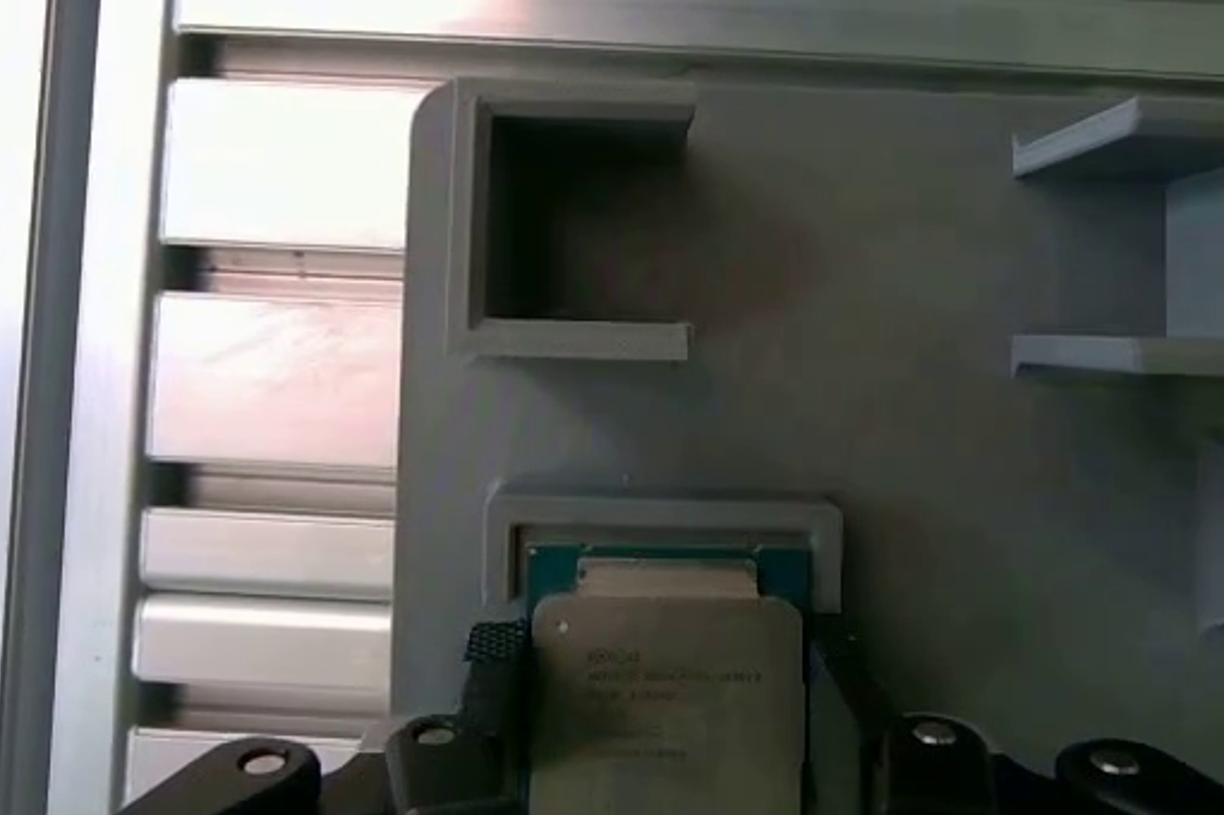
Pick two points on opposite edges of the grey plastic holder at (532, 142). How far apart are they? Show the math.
True size ~ 3.8 cm
Edges: (563, 357), (566, 84)
Size in pixels = sqrt((566 - 563)**2 + (357 - 84)**2) = 273 px
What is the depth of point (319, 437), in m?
0.17
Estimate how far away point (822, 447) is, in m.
0.17
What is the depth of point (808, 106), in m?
0.17
